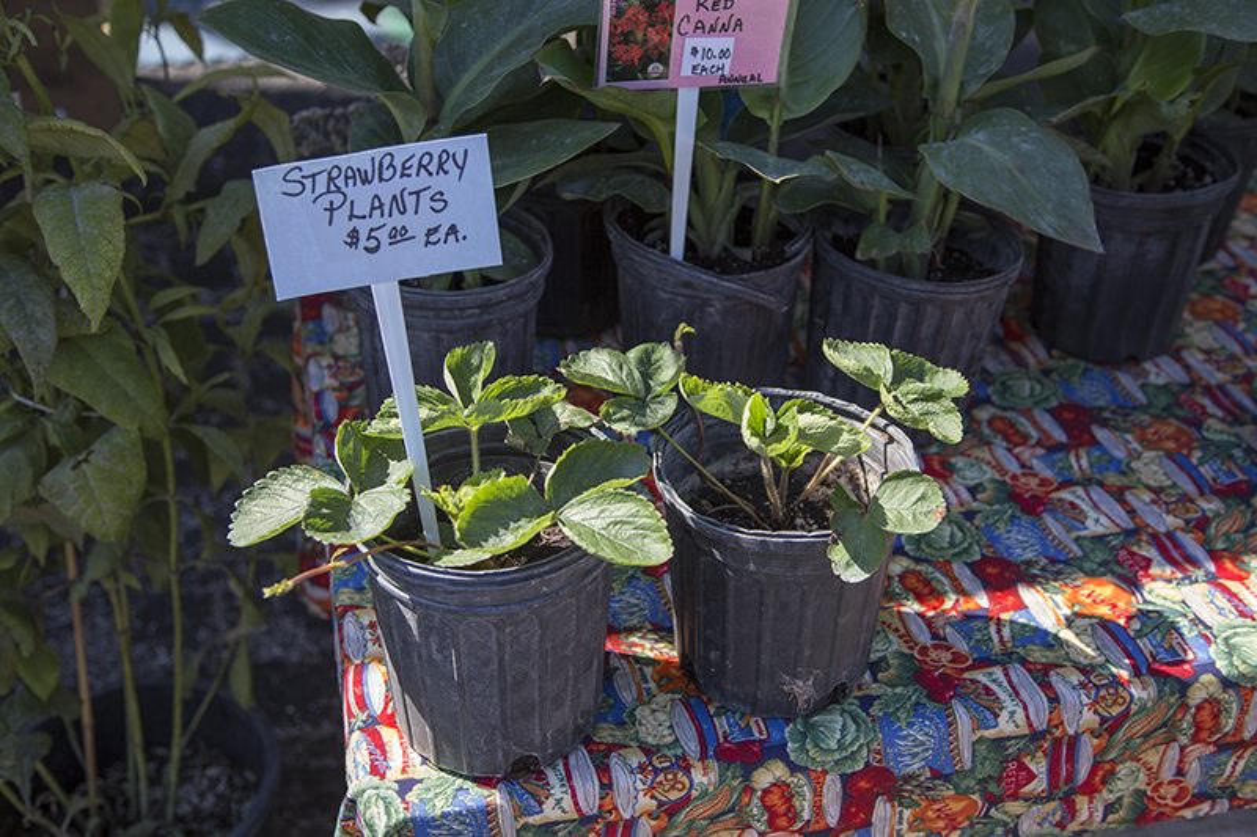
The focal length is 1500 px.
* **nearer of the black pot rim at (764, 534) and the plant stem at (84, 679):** The black pot rim
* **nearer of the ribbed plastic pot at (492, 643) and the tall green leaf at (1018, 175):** The ribbed plastic pot
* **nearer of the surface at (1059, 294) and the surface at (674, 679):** The surface at (674, 679)
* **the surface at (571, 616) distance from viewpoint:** 89.5 cm
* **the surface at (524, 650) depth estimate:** 88.5 cm
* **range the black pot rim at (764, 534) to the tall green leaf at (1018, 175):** 35.1 cm
